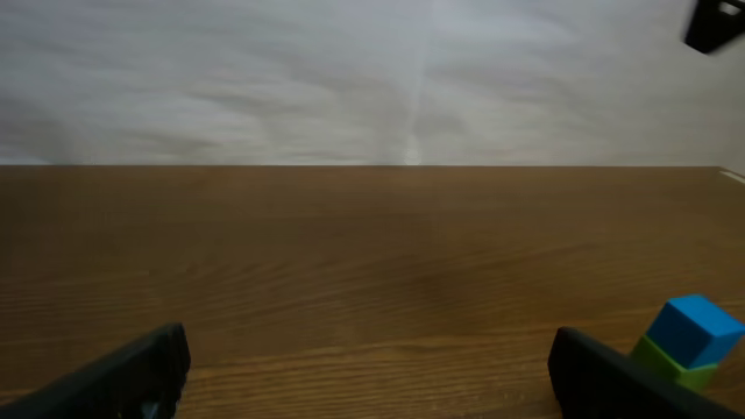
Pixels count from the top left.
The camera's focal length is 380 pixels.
lateral gap to the top blue cube near column 699, row 329 - right: 0.177m
the top blue cube near column 699, row 329 camera distance - 0.205m
